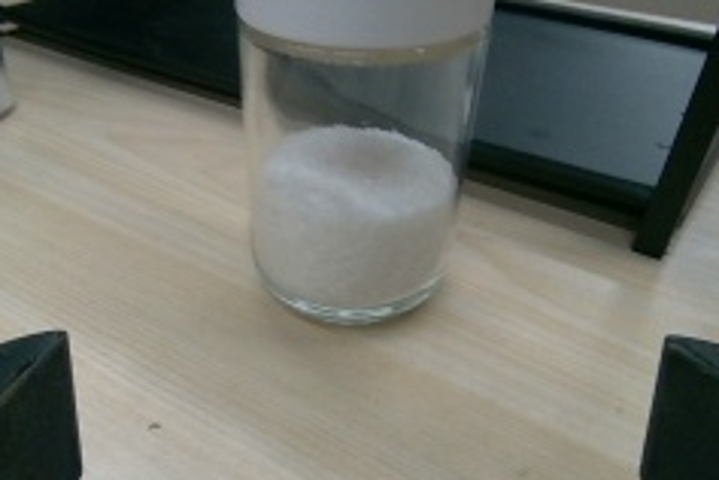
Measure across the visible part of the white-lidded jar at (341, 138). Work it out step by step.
Actual size ≈ 5.5 cm
Edge pixels: (247, 138), (468, 138)
Size in the image = 468 - 247 = 221 px
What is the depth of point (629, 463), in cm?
15.6
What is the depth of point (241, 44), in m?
0.155
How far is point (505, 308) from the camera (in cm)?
20.1
